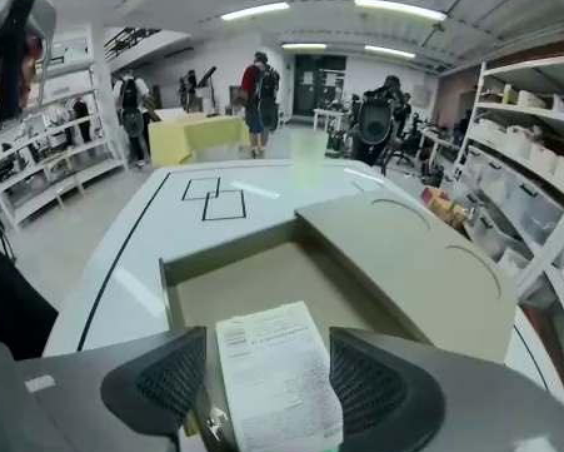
- depth to the box tray near <264, 273>: 0.19 m.
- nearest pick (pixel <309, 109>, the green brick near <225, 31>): No green brick in view.
- package (x, y): <276, 391>
- pixel <294, 339> depth: 0.13 m.
